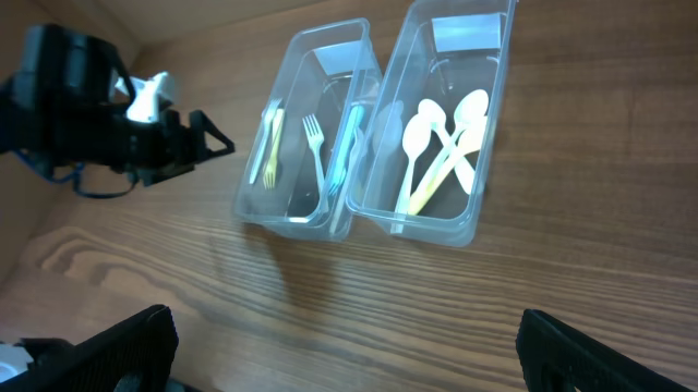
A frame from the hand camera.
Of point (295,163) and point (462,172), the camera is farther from point (295,163).
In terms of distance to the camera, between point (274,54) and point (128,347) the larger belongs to point (274,54).
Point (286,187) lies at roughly 53 cm from the camera.
